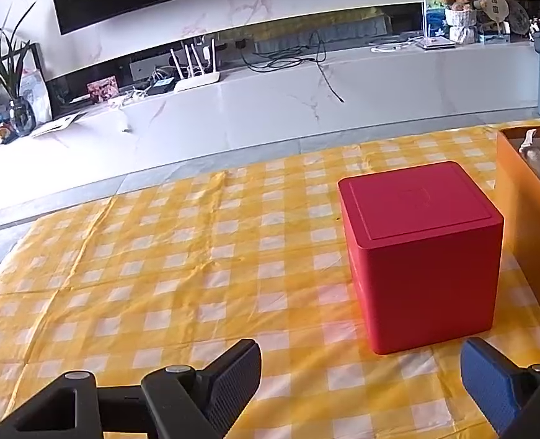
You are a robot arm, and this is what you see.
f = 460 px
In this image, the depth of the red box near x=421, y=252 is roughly thirty-three centimetres.
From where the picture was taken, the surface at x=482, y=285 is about thirty-five centimetres away.
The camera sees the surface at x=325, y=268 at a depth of fifty-one centimetres.
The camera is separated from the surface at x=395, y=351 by thirty-nine centimetres.
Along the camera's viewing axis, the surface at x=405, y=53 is one hundred seventy-eight centimetres out.
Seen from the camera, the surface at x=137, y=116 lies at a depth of one hundred ninety centimetres.
